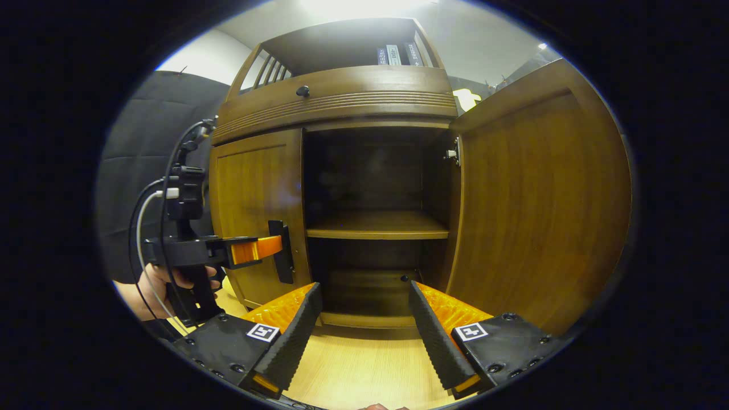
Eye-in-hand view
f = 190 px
**Estimate the distance between the camera and the small dark knob at pixel (302, 90). I need it in inches. Return JSON.**
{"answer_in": 10.1}

**If I'm looking through this camera, how far away is the spot at pixel (290, 229) (inches)? Return JSON.**
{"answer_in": 12.7}

**The spot at pixel (284, 272) is how far from the camera (inches)? Return JSON.**
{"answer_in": 12.4}

